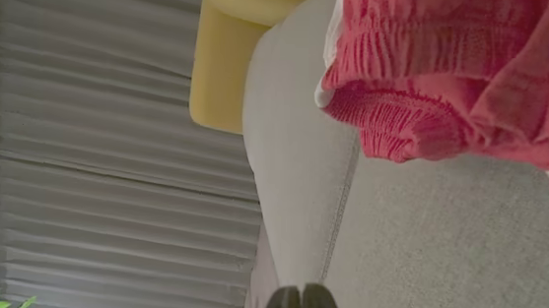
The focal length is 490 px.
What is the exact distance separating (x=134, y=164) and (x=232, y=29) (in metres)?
1.492

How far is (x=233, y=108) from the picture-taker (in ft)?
9.400

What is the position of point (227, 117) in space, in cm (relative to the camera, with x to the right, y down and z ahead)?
(-26.7, -19.7, 289.5)

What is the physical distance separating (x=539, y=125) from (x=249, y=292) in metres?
3.856

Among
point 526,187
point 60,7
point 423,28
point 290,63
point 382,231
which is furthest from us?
point 60,7

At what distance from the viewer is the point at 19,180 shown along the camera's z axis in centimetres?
369.9

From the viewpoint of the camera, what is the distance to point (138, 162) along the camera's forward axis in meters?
3.758

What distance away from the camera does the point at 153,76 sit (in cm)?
367.1

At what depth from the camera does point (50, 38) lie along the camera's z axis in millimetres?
3581

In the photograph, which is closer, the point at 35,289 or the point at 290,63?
the point at 290,63

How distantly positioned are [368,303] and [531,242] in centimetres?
14.5

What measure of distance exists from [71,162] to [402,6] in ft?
12.732

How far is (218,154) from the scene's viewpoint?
3.798 m

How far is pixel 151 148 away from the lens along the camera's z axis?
3.750 m

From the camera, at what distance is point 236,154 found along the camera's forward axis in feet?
12.450

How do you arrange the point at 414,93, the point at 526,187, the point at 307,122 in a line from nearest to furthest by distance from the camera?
the point at 526,187
the point at 414,93
the point at 307,122

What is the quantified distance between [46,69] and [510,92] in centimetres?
386.7

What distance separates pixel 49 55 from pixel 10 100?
0.431 m

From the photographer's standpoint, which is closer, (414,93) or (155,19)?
(414,93)

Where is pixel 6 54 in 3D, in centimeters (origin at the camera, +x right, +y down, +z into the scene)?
(-181.6, -65.6, 357.3)

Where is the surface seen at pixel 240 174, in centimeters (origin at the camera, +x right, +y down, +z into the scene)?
(-25.8, 16.4, 382.5)

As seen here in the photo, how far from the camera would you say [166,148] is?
3761mm

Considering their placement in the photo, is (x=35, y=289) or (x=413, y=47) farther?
(x=35, y=289)
